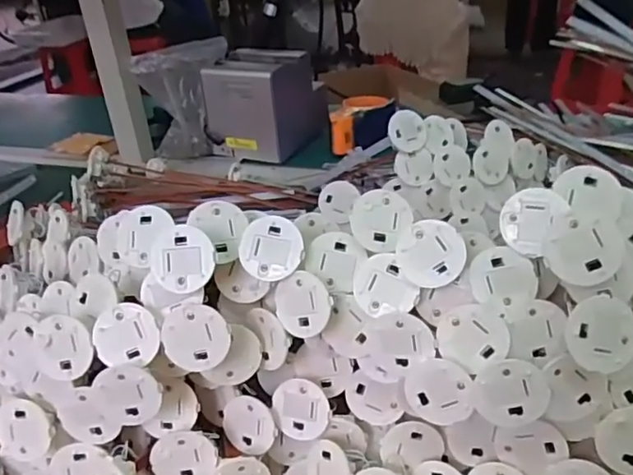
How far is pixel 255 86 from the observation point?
0.818 m

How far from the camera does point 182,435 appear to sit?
335 millimetres

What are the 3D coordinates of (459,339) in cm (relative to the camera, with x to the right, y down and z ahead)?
(8.0, 5.7, 31.2)

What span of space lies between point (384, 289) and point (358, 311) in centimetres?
2.1

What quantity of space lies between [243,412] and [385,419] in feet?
0.300

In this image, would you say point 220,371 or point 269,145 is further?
point 269,145

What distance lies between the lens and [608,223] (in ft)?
0.937

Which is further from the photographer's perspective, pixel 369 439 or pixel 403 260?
pixel 369 439

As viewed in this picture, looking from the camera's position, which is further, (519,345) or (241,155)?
(241,155)

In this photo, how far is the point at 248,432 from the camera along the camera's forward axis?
362mm

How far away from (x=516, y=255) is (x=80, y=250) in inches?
12.81

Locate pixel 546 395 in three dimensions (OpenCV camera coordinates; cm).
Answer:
(11.9, 8.2, 28.8)

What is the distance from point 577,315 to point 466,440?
0.105 m

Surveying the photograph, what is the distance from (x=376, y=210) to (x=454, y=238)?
52 millimetres

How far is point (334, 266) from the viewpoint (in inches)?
13.54

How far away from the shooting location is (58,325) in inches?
12.88

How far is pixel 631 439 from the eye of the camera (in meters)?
0.291

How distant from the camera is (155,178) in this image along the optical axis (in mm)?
824

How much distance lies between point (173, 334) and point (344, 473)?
0.437ft

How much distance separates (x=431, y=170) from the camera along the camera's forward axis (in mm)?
525

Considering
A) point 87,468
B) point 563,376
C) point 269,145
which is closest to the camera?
point 563,376

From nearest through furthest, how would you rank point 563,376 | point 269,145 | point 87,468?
point 563,376
point 87,468
point 269,145

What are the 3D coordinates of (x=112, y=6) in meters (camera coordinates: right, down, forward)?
(-0.292, -0.330, 0.800)
